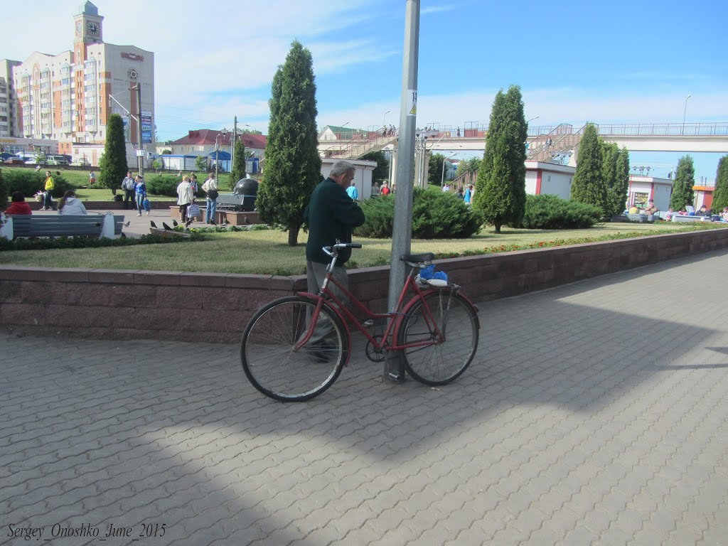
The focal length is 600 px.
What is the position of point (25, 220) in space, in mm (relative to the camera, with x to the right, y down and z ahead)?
(-5503, -862, 9703)

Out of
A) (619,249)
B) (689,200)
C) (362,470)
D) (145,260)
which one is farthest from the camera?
(689,200)

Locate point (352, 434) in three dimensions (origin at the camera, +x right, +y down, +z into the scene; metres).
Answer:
(-0.07, 1.08, 4.02)

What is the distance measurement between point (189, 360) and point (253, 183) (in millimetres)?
19534

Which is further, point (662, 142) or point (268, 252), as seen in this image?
point (662, 142)

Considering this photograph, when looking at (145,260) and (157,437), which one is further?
(145,260)

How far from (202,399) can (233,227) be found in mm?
9240

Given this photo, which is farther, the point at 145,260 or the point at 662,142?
the point at 662,142

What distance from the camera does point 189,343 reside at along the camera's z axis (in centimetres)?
584

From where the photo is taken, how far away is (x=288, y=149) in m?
10.3

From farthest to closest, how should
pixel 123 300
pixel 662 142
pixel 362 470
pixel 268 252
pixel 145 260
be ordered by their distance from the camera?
pixel 662 142 → pixel 268 252 → pixel 145 260 → pixel 123 300 → pixel 362 470

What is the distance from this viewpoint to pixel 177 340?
19.2 feet

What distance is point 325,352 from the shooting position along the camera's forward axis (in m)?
4.56

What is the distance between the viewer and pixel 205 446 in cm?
374

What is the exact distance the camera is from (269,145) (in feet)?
34.6

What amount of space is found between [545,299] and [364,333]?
5.33m

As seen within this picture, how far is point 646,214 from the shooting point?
32.4 metres

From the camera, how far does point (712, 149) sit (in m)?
44.6

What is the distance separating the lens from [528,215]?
18.6 metres

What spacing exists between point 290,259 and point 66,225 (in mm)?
4590

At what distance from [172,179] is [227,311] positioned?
35690mm

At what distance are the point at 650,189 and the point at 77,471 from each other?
58.5m

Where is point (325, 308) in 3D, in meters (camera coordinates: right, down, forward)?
(-0.29, 0.26, 4.46)
